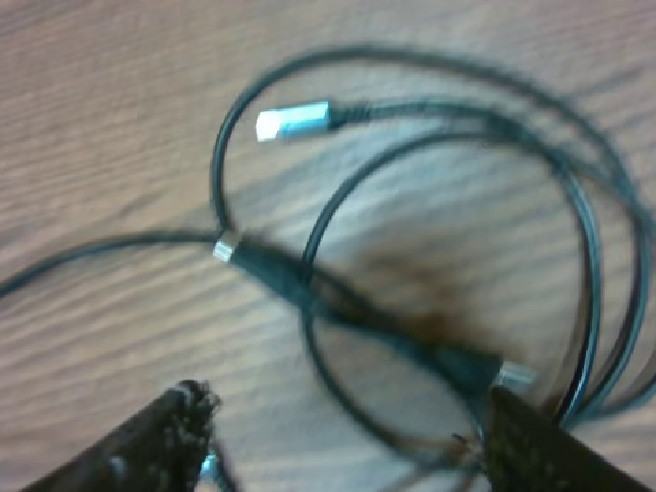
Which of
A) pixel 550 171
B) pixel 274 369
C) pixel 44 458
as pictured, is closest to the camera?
pixel 550 171

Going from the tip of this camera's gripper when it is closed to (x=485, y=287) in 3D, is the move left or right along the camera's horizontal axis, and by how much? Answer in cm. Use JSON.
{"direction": "right", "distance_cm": 5.6}

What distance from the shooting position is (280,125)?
0.586 feet

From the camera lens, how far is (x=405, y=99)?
170 millimetres

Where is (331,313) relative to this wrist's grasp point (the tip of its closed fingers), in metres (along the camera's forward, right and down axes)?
(0.082, -0.003, -0.008)

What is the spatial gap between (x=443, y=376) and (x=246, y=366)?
0.261ft

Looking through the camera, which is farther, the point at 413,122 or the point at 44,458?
the point at 44,458

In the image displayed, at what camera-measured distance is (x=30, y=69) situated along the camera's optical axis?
199 millimetres

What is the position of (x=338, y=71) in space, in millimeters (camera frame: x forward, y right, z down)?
(174, 4, -69)

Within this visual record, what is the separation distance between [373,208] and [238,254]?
5.8cm

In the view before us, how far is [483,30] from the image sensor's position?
6.45 inches

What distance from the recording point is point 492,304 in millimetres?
166

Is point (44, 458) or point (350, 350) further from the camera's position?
point (44, 458)

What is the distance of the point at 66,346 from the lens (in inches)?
7.84

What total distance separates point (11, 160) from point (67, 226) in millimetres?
40

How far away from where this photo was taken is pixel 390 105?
0.171 metres

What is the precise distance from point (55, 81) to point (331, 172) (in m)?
0.128

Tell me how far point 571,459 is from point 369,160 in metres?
0.130

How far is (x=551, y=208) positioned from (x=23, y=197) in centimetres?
22.1

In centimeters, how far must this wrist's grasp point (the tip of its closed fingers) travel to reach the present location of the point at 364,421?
8.9

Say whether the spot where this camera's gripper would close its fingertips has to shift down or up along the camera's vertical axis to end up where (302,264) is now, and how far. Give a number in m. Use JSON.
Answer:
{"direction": "up", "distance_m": 0.027}

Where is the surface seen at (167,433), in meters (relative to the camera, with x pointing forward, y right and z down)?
(0.075, -0.026, 0.031)

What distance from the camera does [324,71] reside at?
0.175 metres

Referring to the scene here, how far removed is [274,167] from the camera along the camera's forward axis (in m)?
0.180

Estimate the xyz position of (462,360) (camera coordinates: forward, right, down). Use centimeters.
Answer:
(16.8, 5.2, 4.4)

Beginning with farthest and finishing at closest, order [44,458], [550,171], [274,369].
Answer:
[44,458] → [274,369] → [550,171]

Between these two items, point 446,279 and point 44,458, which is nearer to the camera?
point 446,279
